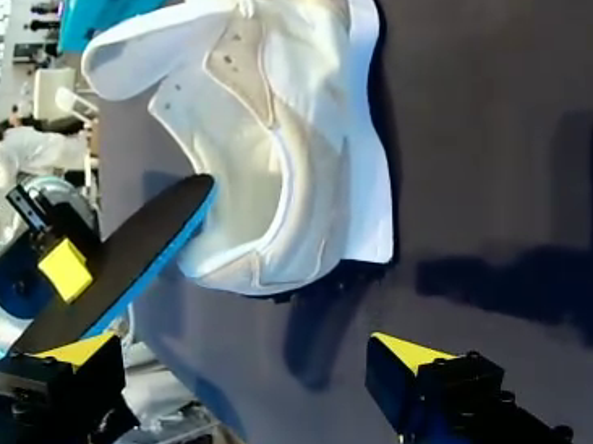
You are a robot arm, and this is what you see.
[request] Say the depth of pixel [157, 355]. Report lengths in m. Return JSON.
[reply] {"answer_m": 0.601}
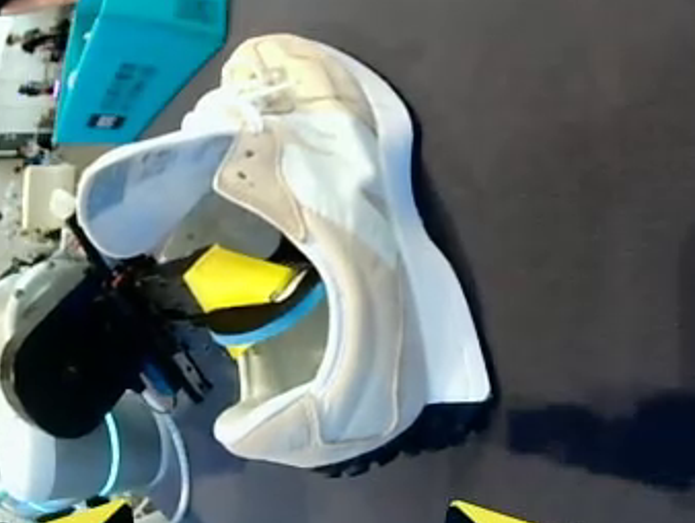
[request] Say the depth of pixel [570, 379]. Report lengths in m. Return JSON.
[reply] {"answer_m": 0.173}
